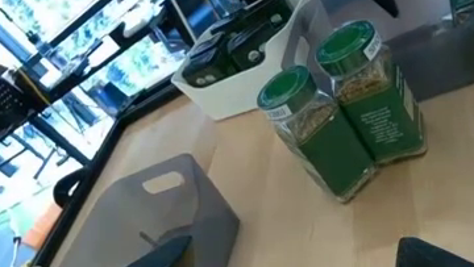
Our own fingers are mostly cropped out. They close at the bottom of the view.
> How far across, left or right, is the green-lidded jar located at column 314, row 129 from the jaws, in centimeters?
right by 3.6 centimetres
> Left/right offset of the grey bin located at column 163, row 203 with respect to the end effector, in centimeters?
left by 9.9 centimetres
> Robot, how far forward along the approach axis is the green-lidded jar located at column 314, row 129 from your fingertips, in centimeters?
20.2 centimetres
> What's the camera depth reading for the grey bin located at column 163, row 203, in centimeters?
44.2 centimetres
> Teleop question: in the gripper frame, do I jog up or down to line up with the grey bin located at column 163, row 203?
down
